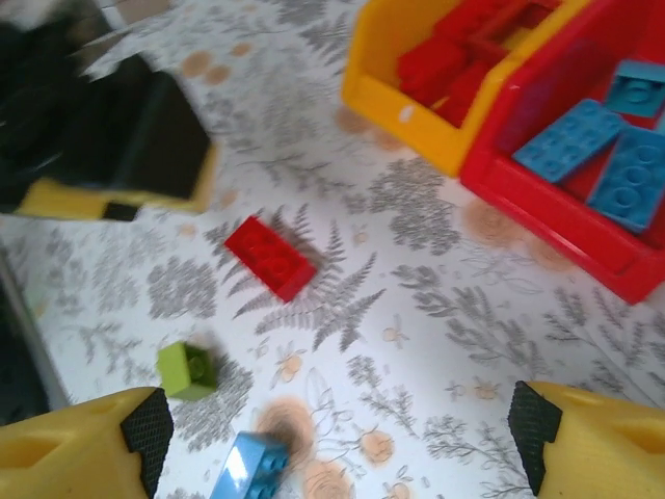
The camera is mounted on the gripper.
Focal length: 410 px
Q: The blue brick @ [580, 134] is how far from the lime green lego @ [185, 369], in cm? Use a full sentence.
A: Between the lime green lego @ [185, 369] and the blue brick @ [580, 134], the distance is 28.9 cm.
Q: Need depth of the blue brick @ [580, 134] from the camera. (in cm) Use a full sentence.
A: Seen from the camera, the blue brick @ [580, 134] lies at a depth of 25.4 cm.
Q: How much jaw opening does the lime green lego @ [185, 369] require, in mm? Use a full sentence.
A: The width of the lime green lego @ [185, 369] is 33 mm.
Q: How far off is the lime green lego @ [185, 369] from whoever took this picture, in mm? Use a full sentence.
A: The lime green lego @ [185, 369] has a depth from the camera of 254 mm.
